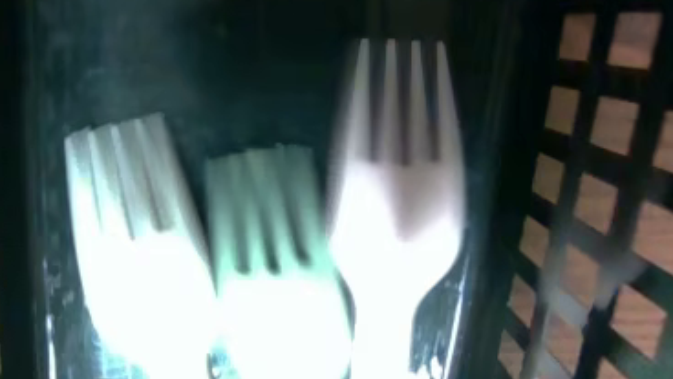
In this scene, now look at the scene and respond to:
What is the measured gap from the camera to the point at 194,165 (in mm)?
128

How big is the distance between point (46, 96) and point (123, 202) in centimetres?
3.3

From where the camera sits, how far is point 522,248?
124 mm

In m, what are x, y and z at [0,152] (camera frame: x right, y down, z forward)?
(-0.067, -0.007, 0.111)

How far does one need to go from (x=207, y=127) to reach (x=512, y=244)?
69 millimetres

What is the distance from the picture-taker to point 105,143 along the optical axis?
11.4 centimetres

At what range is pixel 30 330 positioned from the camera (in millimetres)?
127

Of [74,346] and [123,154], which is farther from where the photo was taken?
[74,346]

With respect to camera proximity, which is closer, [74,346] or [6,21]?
[6,21]

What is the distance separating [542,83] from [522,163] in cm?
1.6

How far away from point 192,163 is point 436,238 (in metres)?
0.055

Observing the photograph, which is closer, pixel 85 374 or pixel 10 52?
pixel 10 52

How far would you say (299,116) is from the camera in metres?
0.129

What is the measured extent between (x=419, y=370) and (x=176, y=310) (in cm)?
6.5

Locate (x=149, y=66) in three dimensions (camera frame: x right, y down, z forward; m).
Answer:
(-0.039, -0.026, 0.122)

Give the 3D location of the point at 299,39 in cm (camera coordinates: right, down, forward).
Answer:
(-0.8, -3.1, 12.3)

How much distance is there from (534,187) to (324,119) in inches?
1.72

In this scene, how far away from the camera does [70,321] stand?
0.132 meters

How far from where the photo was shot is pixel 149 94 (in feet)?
0.404

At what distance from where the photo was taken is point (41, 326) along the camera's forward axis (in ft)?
0.425

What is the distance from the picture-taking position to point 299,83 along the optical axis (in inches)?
4.95
